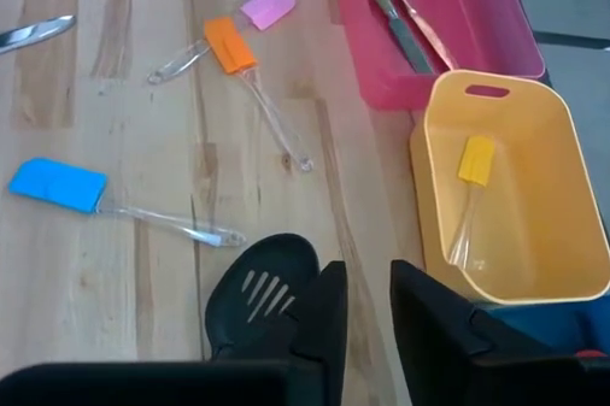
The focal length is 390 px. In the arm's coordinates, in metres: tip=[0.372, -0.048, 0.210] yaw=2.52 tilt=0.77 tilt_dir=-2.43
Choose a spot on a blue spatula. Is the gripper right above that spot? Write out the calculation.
Blue spatula: pixel (57, 187)
Going straight down, the gripper lands at: (287, 339)
Gap right in the image ≈ -0.181 m
Gap up in the image ≈ 0.102 m
Image right, in the arm's axes = (cos(yaw), sin(yaw)) = (cos(2.52), sin(2.52)) = (-0.813, 0.582)
Image up, in the arm's axes = (-sin(yaw), cos(yaw)) = (-0.582, -0.813)
Move = gap right × image right + gap up × image up = -0.181 × (-0.813, 0.582) + 0.102 × (-0.582, -0.813) = (0.088, -0.188) m
Goal = tip + move = (0.372, -0.048) + (0.088, -0.188) = (0.460, -0.236) m
Distance to move = √(0.088² + (-0.188)²) = 0.208 m
Lined up (within 0.02 m)? 0.208 ≥ 0.02, so no
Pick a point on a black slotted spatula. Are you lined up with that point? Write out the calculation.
Black slotted spatula: pixel (260, 299)
Going straight down, the gripper lands at: (287, 339)
Gap right in the image ≈ -0.023 m
Gap up in the image ≈ 0.029 m
Image right, in the arm's axes = (cos(yaw), sin(yaw)) = (cos(2.52), sin(2.52)) = (-0.813, 0.582)
Image up, in the arm's axes = (-sin(yaw), cos(yaw)) = (-0.582, -0.813)
Move = gap right × image right + gap up × image up = -0.023 × (-0.813, 0.582) + 0.029 × (-0.582, -0.813) = (0.002, -0.037) m
Goal = tip + move = (0.372, -0.048) + (0.002, -0.037) = (0.374, -0.085) m
Distance to move = √(0.002² + (-0.037)²) = 0.037 m
Lined up (within 0.02 m)? 0.037 ≥ 0.02, so no
